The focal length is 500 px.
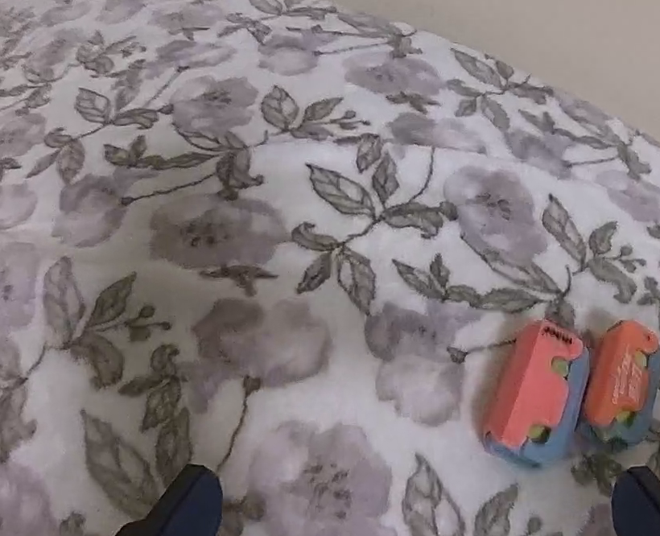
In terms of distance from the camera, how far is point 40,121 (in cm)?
32.4

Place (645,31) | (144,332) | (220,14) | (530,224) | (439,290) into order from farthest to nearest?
(220,14)
(645,31)
(530,224)
(439,290)
(144,332)

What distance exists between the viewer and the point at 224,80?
1.155 ft

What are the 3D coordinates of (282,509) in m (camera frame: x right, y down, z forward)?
(-0.023, 0.100, 0.191)

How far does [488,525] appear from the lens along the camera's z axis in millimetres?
189

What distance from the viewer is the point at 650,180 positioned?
0.331 m

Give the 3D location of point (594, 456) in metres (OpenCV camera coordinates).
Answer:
(0.130, 0.093, 0.208)

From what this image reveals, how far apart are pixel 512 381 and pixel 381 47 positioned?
300 mm

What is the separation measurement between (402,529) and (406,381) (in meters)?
0.070

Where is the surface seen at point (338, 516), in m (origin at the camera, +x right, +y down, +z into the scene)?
(0.001, 0.104, 0.190)

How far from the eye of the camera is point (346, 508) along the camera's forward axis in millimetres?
193

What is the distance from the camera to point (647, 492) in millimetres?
82

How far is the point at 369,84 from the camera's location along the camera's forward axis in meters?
0.358

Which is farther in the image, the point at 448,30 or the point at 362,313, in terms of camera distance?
the point at 448,30

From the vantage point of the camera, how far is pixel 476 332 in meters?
0.244

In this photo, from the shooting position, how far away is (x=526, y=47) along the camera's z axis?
0.390 m

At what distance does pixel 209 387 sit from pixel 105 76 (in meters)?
0.284

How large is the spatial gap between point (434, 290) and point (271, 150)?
0.449 feet

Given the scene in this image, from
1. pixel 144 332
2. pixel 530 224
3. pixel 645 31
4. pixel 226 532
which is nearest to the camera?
pixel 226 532

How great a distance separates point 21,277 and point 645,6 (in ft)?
1.588

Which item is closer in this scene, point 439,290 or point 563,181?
point 439,290

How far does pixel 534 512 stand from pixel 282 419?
0.125 meters

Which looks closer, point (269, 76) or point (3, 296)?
point (3, 296)
